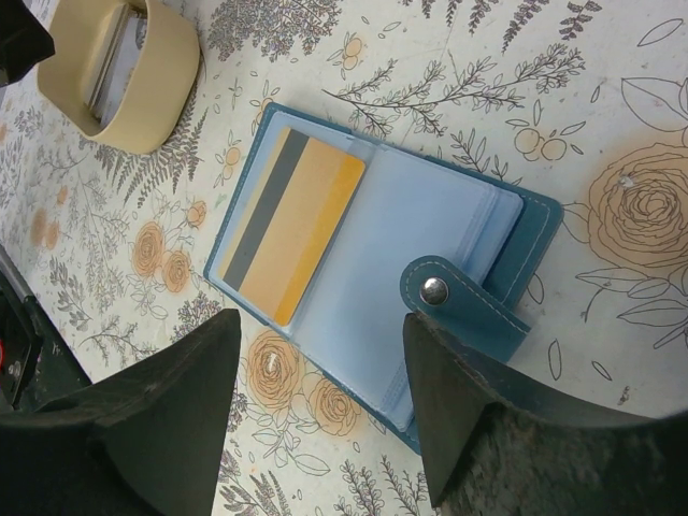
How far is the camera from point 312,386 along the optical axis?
214 mm

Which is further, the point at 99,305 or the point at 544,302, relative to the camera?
the point at 99,305

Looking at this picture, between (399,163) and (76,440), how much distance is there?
156 millimetres

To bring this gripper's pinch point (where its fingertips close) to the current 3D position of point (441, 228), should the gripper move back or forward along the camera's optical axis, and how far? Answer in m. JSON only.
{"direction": "forward", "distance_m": 0.025}

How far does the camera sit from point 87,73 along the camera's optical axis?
1.332 feet

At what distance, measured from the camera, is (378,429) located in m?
0.19

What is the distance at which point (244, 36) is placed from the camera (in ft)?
0.94

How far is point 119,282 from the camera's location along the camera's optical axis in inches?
13.16

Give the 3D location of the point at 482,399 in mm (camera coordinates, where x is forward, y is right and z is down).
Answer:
(78, 23, 24)

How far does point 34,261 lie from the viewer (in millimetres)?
441

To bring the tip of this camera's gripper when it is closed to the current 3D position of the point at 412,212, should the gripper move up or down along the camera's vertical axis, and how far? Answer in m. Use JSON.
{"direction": "up", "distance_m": 0.038}

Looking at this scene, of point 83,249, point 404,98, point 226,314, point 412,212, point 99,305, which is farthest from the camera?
point 83,249

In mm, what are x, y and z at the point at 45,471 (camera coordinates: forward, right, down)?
(49, -33, 24)

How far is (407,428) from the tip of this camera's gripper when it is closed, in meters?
0.06

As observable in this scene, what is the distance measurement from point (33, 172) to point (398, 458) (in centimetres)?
49.2

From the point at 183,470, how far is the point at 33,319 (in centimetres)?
41.7

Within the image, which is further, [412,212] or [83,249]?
[83,249]

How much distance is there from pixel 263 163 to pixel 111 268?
18.4cm

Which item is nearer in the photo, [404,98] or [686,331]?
[686,331]

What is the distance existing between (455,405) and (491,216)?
0.294 feet

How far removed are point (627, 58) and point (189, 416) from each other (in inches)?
6.77

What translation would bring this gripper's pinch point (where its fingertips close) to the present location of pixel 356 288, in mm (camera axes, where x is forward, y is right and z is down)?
(42, 12, -7)

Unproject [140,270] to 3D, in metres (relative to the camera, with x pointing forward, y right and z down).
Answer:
(0.319, -0.143, 0.009)

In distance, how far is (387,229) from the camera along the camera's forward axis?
0.19 meters

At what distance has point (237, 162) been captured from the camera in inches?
10.74

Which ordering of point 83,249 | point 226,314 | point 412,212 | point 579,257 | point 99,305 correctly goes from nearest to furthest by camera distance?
point 226,314 → point 579,257 → point 412,212 → point 99,305 → point 83,249

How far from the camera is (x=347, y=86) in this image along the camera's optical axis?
230 millimetres
